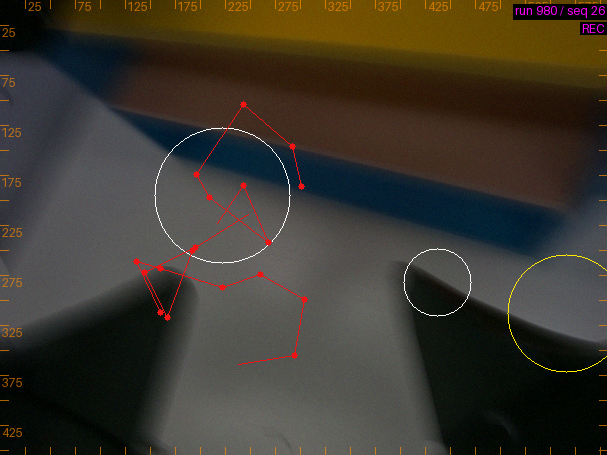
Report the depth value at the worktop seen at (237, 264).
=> The worktop seen at (237, 264) sits about 48.4 cm away.
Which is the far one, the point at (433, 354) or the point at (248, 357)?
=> The point at (248, 357) is farther.
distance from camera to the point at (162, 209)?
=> Depth: 55.3 cm.
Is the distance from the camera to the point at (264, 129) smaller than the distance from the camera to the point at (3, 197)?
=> yes
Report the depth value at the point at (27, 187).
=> It's roughly 67.5 cm from the lens.
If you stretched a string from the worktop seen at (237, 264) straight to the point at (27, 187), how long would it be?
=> 47.8 cm or so.
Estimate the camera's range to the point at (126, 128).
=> Maybe 63.4 cm.
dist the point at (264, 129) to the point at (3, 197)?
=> Looks like 56.7 cm.
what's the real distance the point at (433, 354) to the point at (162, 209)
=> I'd say 51.1 cm.
